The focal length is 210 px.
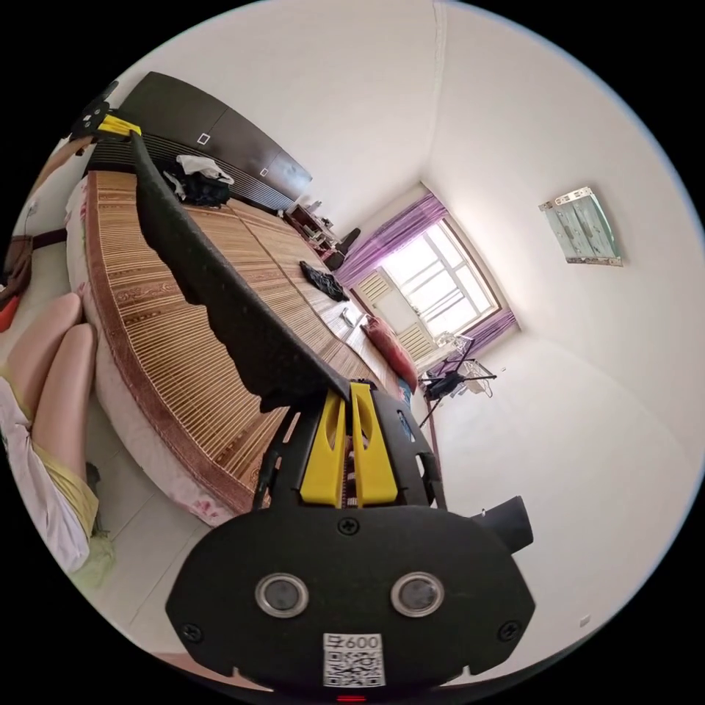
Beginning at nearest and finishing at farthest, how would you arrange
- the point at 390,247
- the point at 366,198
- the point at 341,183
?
1. the point at 341,183
2. the point at 366,198
3. the point at 390,247

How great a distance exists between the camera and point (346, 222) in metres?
3.535

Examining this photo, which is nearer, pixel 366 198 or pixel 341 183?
pixel 341 183

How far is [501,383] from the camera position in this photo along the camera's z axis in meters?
3.187

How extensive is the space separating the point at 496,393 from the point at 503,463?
1436 millimetres

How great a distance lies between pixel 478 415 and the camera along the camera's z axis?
3.052m

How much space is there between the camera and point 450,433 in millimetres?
3161

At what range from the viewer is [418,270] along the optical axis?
4282 mm

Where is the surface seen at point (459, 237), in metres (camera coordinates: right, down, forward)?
(2.367, -2.645, 3.624)

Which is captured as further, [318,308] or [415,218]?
[415,218]

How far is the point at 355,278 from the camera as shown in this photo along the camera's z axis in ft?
14.239

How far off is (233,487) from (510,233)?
4015mm

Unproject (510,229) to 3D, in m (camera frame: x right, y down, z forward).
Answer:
(2.430, -1.983, 2.177)

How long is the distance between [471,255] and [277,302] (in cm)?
454.1

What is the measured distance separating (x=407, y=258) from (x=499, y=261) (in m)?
1.969

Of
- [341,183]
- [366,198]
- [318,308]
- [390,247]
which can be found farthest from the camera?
[390,247]

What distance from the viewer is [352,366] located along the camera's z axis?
120.8 cm

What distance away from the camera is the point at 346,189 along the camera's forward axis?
244.5 centimetres

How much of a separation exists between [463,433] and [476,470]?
77.3 centimetres

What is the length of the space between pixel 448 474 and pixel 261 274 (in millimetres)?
3229

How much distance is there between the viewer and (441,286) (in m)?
4.313

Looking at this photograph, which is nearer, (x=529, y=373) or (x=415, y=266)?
(x=529, y=373)

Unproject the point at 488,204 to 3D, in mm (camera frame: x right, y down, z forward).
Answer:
(2130, -2383, 2180)
